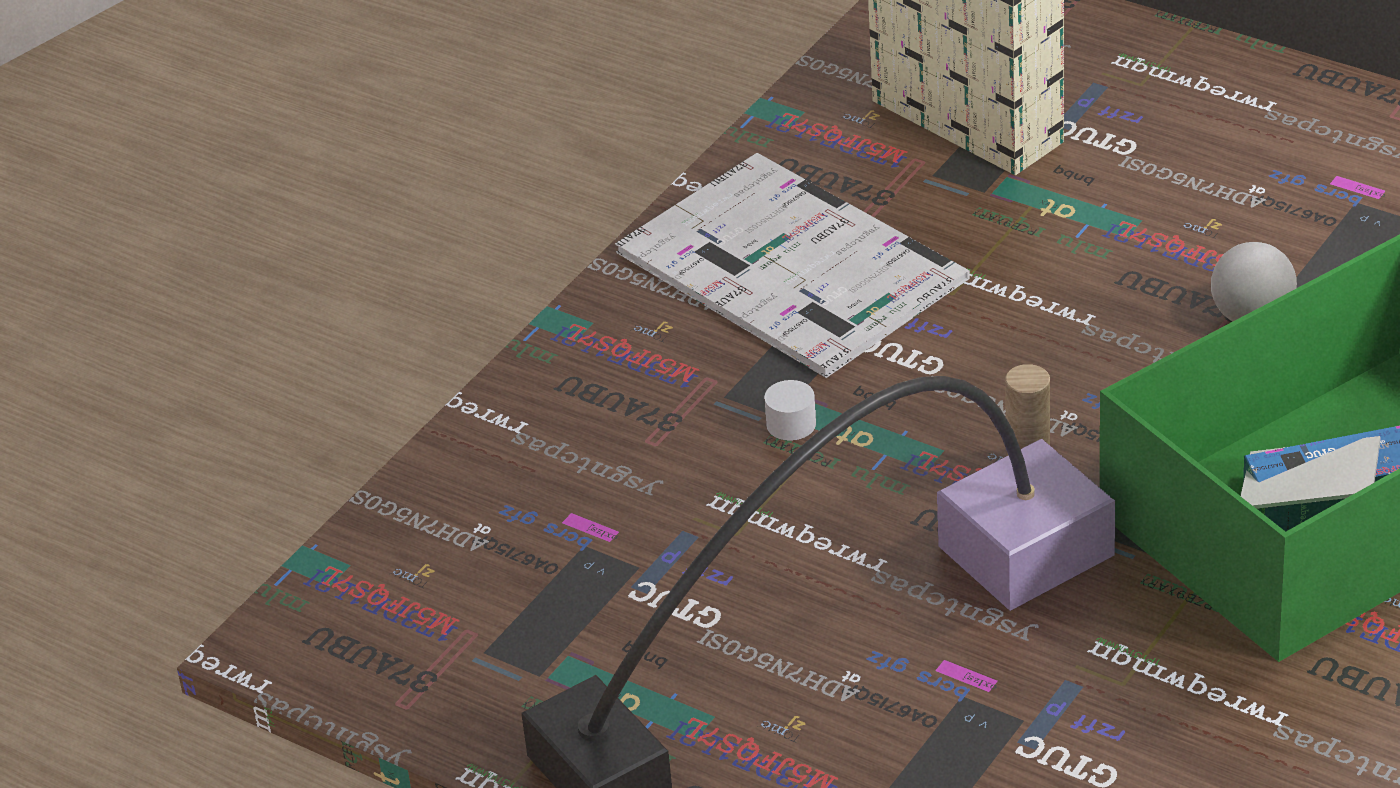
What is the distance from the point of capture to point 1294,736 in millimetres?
2498

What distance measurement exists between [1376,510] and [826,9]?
2370mm

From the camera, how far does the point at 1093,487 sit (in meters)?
2.620

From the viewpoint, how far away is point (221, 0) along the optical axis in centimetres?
491.2

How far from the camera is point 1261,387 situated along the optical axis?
271.3 centimetres

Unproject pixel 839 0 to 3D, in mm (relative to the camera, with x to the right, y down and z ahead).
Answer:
(186, -526, 4813)

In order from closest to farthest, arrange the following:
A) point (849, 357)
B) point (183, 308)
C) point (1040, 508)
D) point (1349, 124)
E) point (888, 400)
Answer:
point (888, 400) < point (1040, 508) < point (849, 357) < point (1349, 124) < point (183, 308)

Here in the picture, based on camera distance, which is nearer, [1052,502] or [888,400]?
[888,400]

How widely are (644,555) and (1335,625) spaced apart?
50.9cm

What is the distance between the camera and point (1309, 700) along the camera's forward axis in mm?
2523

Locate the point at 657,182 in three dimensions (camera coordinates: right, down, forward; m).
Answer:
(-0.053, -0.266, 4.532)

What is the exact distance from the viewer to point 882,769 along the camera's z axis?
250.0 cm

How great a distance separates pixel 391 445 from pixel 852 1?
40.43 inches

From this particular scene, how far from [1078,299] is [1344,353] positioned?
0.232 m

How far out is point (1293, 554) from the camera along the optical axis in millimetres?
2493

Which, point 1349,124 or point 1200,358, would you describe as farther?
point 1349,124

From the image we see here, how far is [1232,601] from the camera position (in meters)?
2.573
